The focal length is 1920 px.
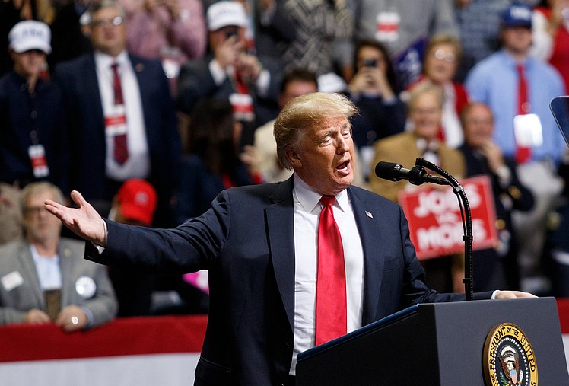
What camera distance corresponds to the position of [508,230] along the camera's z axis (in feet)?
45.4

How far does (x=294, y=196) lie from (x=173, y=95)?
26.7ft

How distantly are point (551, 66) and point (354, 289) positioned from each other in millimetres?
12090

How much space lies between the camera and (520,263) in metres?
14.6

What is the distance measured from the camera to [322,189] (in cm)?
665

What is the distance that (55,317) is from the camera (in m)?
11.1

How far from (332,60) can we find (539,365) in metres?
11.4

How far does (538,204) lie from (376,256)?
8478 mm

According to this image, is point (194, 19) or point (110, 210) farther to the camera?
point (194, 19)

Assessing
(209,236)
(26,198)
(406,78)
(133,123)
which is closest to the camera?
(209,236)

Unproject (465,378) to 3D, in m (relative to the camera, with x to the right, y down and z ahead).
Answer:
(0.49, 0.51, 5.25)

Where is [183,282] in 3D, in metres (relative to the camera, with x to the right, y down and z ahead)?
(-0.63, 0.56, 12.07)

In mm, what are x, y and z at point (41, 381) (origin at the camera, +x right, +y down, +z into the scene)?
(-1287, 995, 10181)

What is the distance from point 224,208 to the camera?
6.59 meters

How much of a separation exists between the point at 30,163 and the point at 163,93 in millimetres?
1256

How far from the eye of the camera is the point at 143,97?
44.9ft

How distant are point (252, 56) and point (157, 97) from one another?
1392 millimetres

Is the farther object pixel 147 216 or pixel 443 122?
pixel 443 122

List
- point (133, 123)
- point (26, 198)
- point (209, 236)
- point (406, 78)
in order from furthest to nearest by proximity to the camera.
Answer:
1. point (406, 78)
2. point (133, 123)
3. point (26, 198)
4. point (209, 236)

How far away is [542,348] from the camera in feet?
18.9

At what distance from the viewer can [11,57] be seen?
13993 mm

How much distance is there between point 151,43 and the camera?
50.0 ft

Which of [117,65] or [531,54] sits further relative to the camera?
[531,54]
